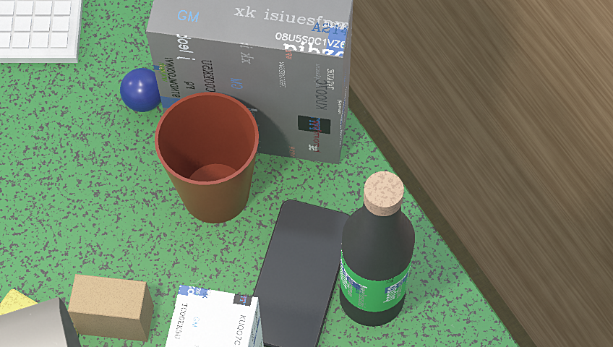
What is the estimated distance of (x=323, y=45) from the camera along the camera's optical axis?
107.3cm

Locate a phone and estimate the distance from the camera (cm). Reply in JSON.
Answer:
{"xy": [299, 274], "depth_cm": 119.2}

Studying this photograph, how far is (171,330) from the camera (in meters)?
1.00

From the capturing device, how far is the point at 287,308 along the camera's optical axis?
117.8 cm

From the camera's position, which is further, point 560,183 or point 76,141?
point 560,183

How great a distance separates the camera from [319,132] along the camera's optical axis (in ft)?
3.92

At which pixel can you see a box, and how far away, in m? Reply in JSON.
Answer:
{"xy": [111, 307], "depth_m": 1.122}

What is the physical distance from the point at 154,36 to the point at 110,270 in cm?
24.1

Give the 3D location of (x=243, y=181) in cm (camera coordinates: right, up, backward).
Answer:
(-5.6, -0.7, -114.8)

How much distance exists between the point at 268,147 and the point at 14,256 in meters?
0.26

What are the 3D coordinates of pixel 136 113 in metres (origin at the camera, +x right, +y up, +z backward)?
(-0.166, 0.059, -1.275)

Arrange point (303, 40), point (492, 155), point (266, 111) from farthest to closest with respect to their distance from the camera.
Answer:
1. point (492, 155)
2. point (266, 111)
3. point (303, 40)

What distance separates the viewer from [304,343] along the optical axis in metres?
1.16

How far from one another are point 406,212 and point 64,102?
35.4 centimetres

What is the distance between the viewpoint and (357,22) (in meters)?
2.16

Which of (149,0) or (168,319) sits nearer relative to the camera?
(168,319)

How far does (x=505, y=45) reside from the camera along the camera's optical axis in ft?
5.49

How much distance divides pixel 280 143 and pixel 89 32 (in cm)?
24.3

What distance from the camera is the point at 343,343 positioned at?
117.2cm
